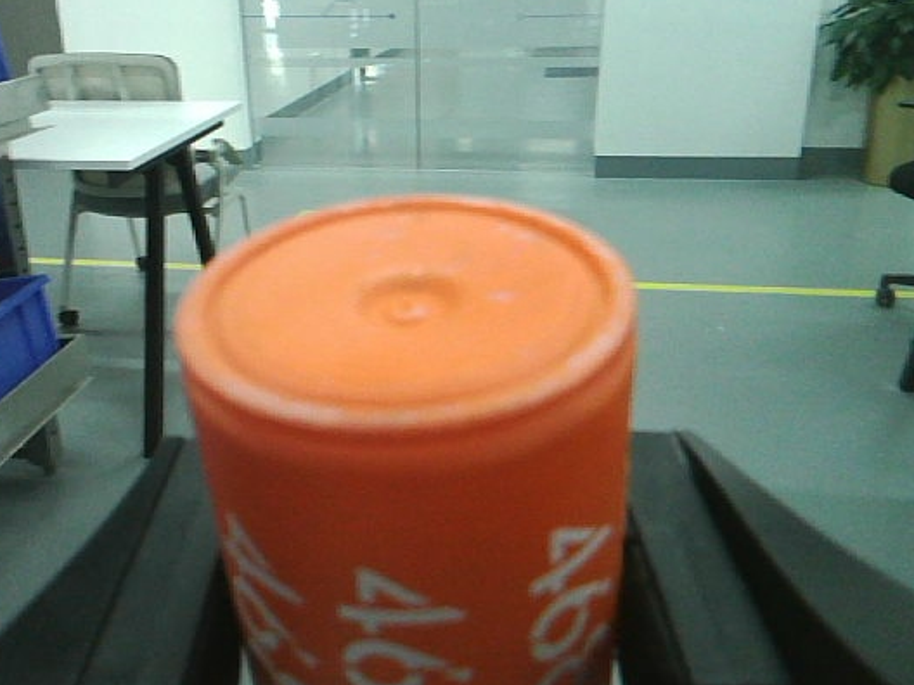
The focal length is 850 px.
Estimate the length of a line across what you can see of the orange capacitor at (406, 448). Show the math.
Physical size ≈ 3.9 cm
Opposite edges: (201, 448), (629, 448)
Size in the image = 629 − 201 = 428 px
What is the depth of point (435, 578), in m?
0.072
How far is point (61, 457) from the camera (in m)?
2.017
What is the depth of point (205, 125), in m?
2.145
